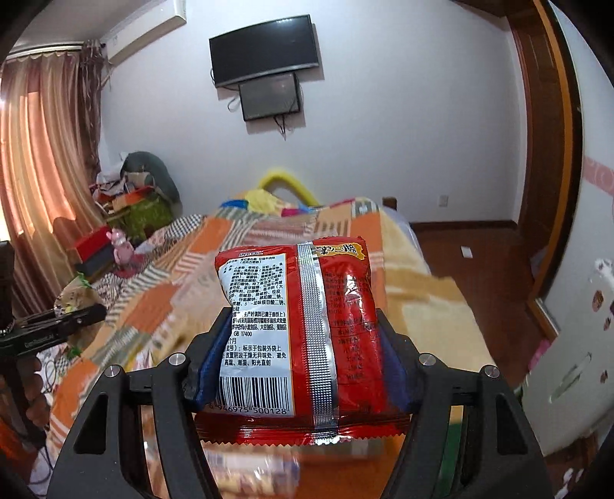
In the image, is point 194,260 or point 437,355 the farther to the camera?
point 194,260

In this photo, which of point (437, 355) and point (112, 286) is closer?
point (437, 355)

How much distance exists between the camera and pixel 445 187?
1.52m

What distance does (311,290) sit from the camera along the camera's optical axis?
0.10 meters

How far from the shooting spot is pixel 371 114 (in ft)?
4.38

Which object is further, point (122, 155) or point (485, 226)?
point (485, 226)

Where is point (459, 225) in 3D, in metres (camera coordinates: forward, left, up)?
(1.634, -1.322, 0.248)

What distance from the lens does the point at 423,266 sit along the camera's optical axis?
524mm

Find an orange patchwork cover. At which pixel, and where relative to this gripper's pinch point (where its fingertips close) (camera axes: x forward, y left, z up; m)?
(184, 269), offset (0.558, 0.368, -0.008)

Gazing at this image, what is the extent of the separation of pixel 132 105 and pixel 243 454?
236.2 centimetres

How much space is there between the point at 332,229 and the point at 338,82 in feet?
3.88

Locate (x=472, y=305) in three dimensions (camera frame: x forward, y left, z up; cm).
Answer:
(98.1, -90.4, -26.5)

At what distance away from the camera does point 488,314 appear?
90.1 centimetres

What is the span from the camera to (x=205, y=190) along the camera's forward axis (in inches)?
68.44

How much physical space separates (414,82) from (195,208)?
6.397 feet

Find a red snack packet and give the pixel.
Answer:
[303,330]

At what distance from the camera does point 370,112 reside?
52.30 inches

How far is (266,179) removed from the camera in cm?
163.6

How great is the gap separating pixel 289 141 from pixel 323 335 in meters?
1.63
